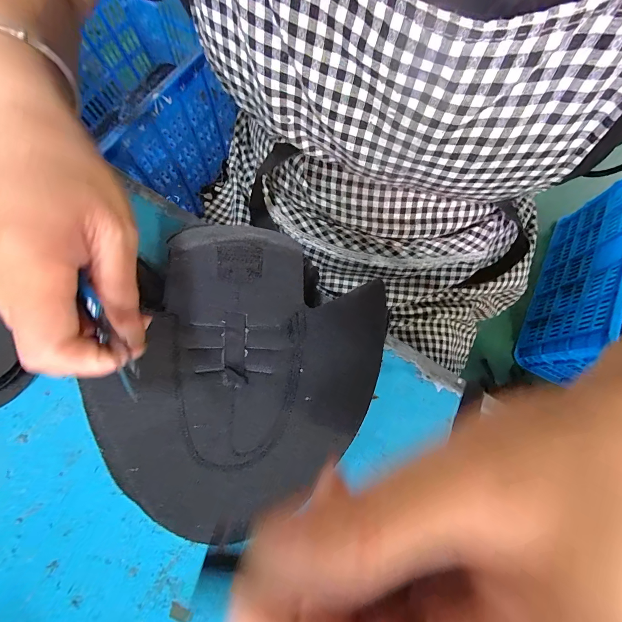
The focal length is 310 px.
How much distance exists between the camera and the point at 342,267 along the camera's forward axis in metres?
0.330

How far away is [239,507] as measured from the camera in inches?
6.80

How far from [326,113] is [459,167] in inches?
3.48

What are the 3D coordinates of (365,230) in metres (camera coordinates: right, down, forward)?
(0.051, -0.075, 0.284)

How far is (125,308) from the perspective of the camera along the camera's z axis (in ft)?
0.498

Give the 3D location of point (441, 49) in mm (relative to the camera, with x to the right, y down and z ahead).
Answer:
(57, -113, 132)

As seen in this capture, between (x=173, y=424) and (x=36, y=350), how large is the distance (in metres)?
0.088

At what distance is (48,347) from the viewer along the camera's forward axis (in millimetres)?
124

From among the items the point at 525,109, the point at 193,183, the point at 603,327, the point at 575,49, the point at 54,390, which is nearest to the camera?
the point at 575,49

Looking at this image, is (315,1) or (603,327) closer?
(315,1)

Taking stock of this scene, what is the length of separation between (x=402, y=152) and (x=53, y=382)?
293 mm

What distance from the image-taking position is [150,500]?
174mm

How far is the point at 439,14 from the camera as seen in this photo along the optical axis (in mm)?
124

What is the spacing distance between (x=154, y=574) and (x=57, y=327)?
17.8 centimetres

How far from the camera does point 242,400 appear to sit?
7.51 inches

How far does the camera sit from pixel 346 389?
0.189 meters

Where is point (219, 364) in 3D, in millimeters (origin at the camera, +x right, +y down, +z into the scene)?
(-58, 34, 195)

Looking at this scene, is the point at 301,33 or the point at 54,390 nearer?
the point at 301,33

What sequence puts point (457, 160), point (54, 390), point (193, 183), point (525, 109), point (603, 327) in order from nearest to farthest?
point (525, 109) < point (457, 160) < point (54, 390) < point (193, 183) < point (603, 327)

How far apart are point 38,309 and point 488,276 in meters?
0.387

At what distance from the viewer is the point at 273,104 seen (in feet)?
0.658

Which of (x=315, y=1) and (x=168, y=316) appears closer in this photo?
(x=315, y=1)

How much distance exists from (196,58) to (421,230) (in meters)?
0.406
